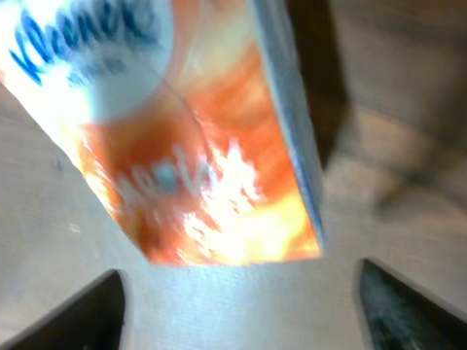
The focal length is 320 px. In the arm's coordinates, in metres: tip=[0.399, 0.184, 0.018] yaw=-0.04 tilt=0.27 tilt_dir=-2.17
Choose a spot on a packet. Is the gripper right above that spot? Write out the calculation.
Packet: pixel (154, 82)
Spot straight below the gripper: (243, 224)
Gap right in the image ≈ -0.013 m
Gap up in the image ≈ 0.066 m
Image right, in the arm's axes = (cos(yaw), sin(yaw)) = (cos(-0.04), sin(-0.04)) = (0.999, -0.040)
Image up, in the arm's axes = (-sin(yaw), cos(yaw)) = (0.040, 0.999)
Move = gap right * image right + gap up * image up = -0.013 * (0.999, -0.040) + 0.066 * (0.040, 0.999) = (-0.010, 0.066) m
Target = tip + move = (0.399, 0.184) + (-0.010, 0.066) = (0.389, 0.250) m
Distance to move = sqrt((-0.010)^2 + 0.066^2) = 0.067 m
Lined up (within 0.02 m)? 0.067 >= 0.02, so no
